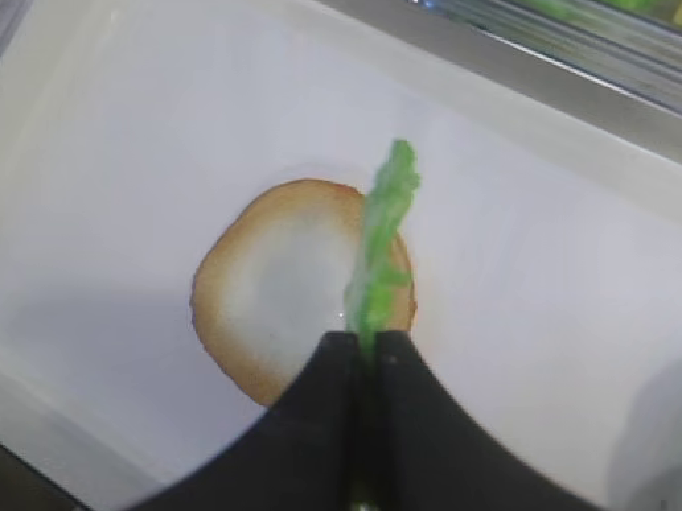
Operator: Depth estimate for the spot at (673, 345), please.
Robot: 25.6 cm, roughly.
Operator: Of the two, the spot at (107, 52) and the spot at (447, 4), which is closest to the camera?
Robot: That would be the spot at (447, 4).
Operator: Does the spot at (492, 338) lie beyond 20 cm of the camera? Return a boolean.
Robot: true
Operator: Along the viewing direction, how far away is the spot at (595, 155)?
Robot: The camera is 27.2 cm from the spot at (595, 155).
Operator: How much distance separates the camera from the spot at (246, 424)?
Robot: Close to 29.2 cm.
